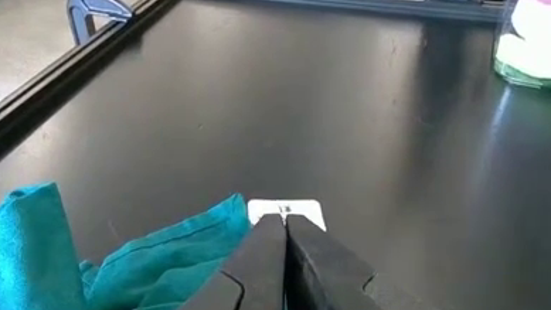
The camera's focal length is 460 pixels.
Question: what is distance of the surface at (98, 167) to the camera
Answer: Its depth is about 35.4 centimeters.

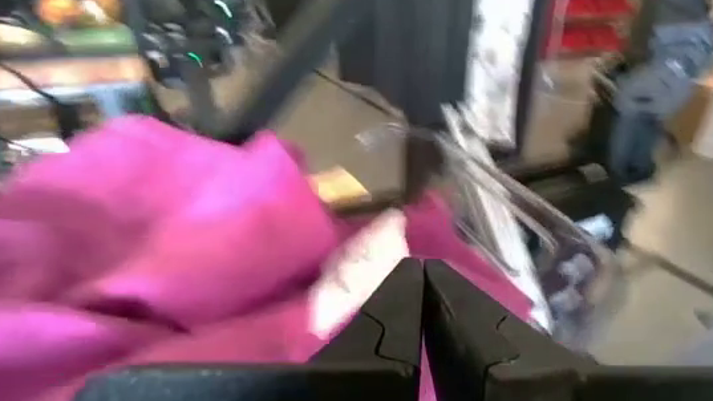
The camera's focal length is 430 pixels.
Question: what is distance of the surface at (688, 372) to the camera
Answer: Its depth is about 3.3 centimeters.

